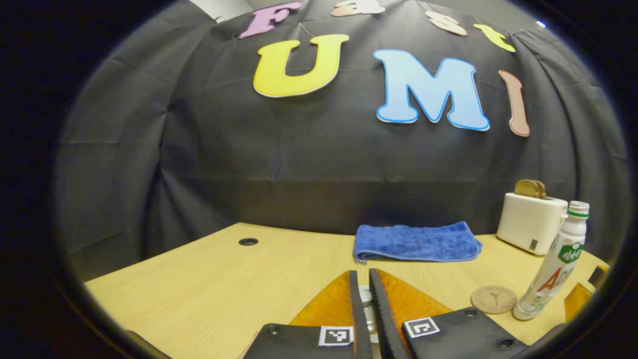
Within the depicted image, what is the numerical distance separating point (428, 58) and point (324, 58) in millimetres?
356

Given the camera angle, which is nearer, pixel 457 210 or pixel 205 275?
pixel 205 275

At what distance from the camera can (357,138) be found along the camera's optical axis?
51.5 centimetres

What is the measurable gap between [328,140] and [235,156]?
0.317m

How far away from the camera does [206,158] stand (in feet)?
2.025

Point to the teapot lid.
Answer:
(365, 298)

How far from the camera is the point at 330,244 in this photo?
19.06 inches

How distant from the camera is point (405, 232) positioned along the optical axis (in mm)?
450

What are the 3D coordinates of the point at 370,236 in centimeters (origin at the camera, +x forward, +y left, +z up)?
(44.6, -12.7, -16.3)

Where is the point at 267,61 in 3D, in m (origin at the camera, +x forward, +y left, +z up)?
(0.578, 0.209, 0.506)

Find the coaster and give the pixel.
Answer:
(493, 298)

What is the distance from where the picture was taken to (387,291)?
0.093 metres

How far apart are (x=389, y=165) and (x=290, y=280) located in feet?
1.335

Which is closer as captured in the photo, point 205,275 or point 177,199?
point 205,275

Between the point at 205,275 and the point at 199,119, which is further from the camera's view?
the point at 199,119

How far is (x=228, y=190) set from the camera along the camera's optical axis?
0.626m

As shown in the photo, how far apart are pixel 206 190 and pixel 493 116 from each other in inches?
41.81

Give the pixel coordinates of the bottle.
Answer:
(550, 263)

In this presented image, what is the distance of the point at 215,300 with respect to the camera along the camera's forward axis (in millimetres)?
210

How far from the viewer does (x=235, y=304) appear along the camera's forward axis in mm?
211
